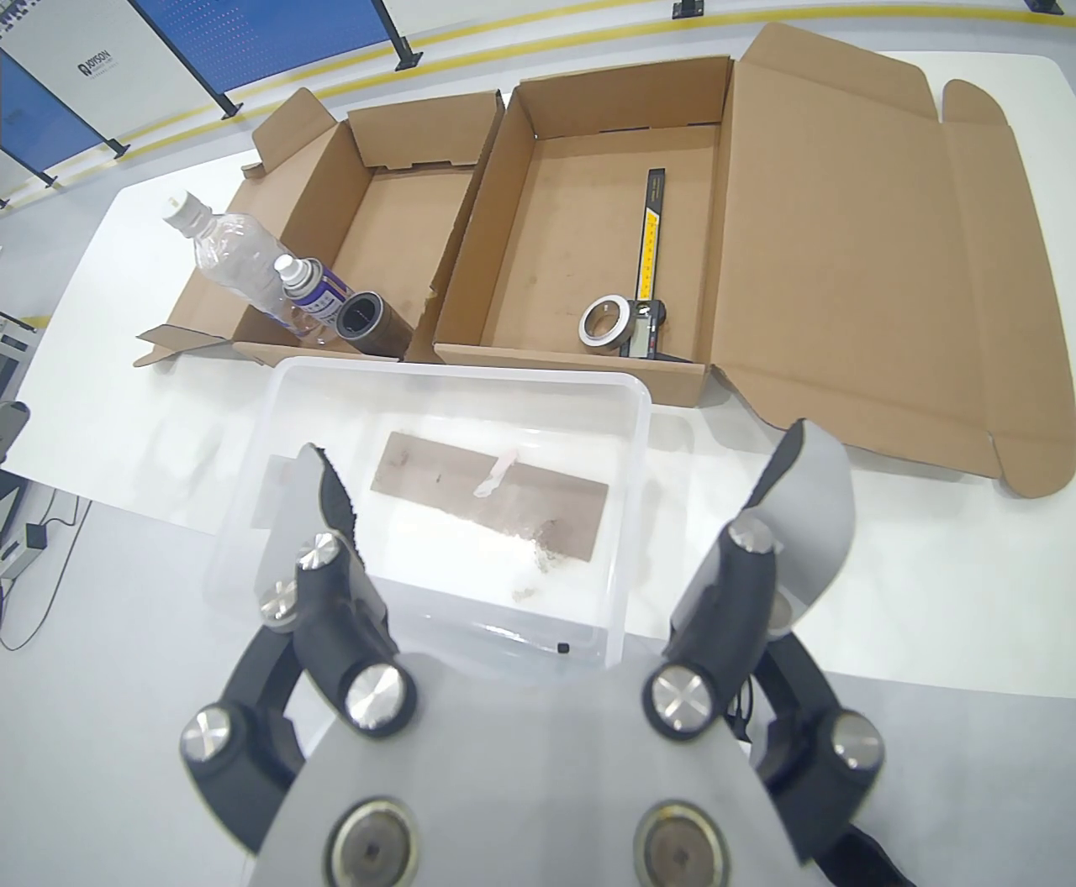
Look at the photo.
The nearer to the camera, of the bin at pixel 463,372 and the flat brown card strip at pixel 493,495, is the bin.
